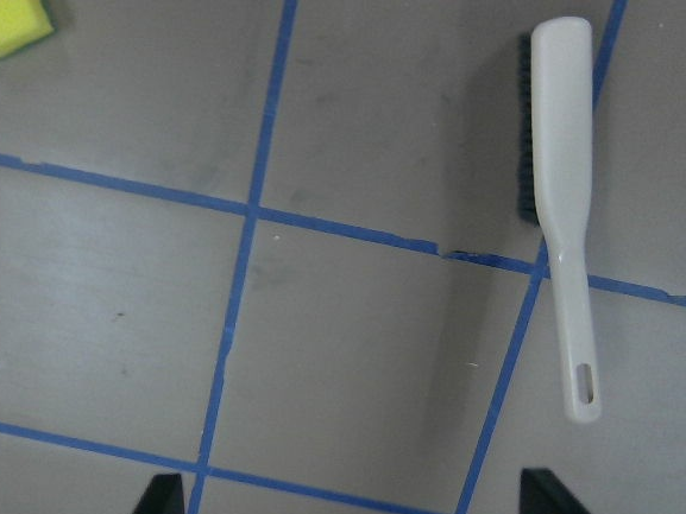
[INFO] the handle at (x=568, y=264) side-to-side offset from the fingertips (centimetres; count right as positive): 17.1
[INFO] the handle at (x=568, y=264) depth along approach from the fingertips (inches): 9.2
